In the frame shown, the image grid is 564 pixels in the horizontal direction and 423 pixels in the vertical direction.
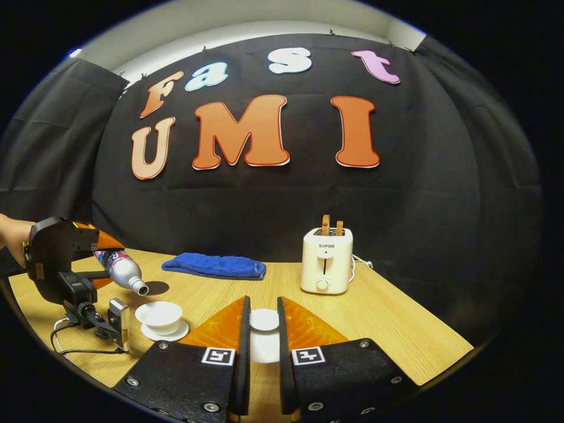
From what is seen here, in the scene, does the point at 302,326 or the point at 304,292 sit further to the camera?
the point at 304,292

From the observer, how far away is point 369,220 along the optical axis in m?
0.577

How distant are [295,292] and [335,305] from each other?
0.389 ft

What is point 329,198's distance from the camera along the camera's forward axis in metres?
0.590

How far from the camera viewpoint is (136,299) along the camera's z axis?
30.3cm

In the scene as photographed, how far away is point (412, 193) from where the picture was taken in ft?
1.702

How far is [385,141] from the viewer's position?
510 mm

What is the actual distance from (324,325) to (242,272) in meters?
0.472

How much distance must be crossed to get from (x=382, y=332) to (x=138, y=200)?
998mm

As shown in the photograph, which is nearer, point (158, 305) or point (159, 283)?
point (158, 305)

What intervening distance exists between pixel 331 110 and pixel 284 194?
372 mm

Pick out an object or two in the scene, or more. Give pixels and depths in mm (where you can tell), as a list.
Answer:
- white teacup lid (264,321): 110 mm
- bottle (121,270): 206 mm
- wooden table (401,329)
- open teacup (160,316): 200 mm
- toaster (327,262): 394 mm

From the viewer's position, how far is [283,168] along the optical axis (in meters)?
0.595

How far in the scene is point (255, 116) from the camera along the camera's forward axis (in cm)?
58.3

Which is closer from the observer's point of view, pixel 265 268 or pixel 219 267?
pixel 219 267

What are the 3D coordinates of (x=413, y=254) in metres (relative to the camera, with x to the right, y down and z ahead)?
(0.486, 0.167, 0.541)

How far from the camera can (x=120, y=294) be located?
30.6 centimetres

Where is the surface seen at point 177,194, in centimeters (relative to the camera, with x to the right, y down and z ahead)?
(-41.1, -8.1, 65.5)
